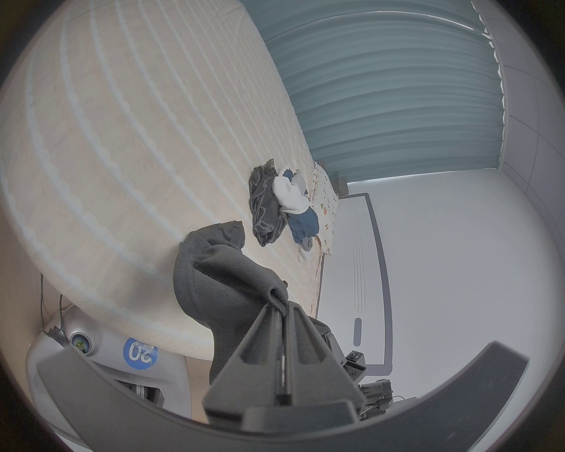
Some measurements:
Between the point at (x=419, y=235) and the point at (x=376, y=134), what's closest to the camera?
the point at (x=419, y=235)
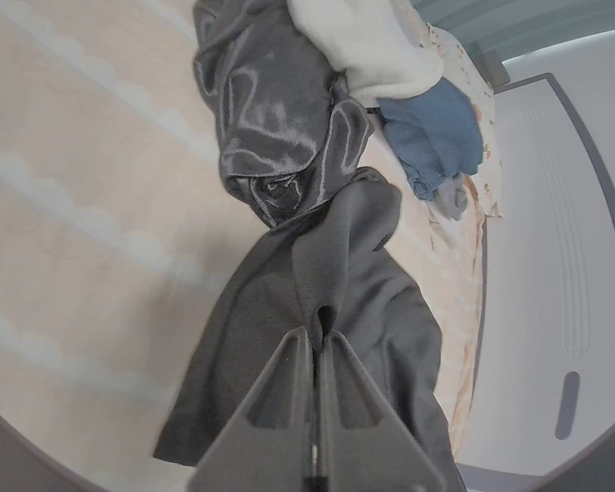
Between the point at (x=146, y=85) and the point at (x=482, y=366), what's closest to the camera?
the point at (x=146, y=85)
